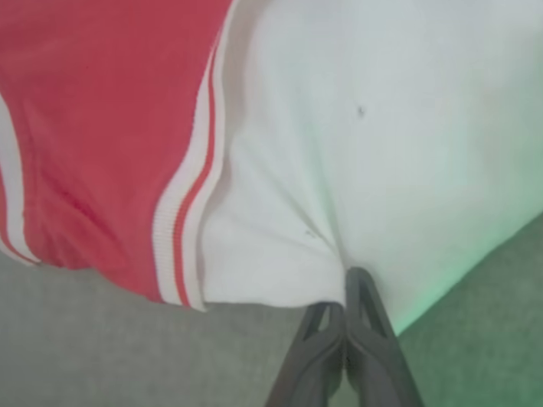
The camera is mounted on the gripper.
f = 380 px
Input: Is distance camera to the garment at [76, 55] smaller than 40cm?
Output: Yes
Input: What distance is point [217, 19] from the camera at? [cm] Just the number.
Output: 13.9
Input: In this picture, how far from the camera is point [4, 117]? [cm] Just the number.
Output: 17.4
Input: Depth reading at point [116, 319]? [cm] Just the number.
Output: 15.7
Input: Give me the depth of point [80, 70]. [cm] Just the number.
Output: 16.5
